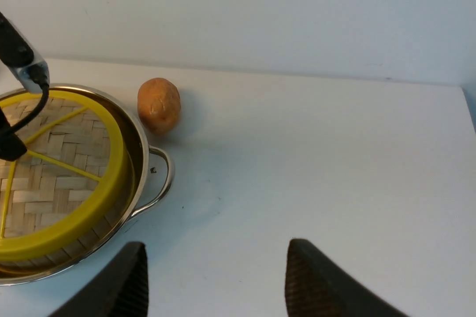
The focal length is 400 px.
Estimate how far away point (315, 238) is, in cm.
49.1
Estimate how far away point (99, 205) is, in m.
0.425
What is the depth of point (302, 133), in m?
0.577
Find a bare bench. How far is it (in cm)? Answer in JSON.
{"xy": [308, 167], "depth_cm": 54.6}
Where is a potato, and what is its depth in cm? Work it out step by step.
Location: (158, 105)
Edges: (155, 78), (162, 135)
Size in the image = √((162 - 155)² + (135 - 78)²) = 57 px
Physical size ≈ 8.3 cm
Distance = focal length · physical size / size in the image = 400 · 8.3 / 57 = 58.2 cm
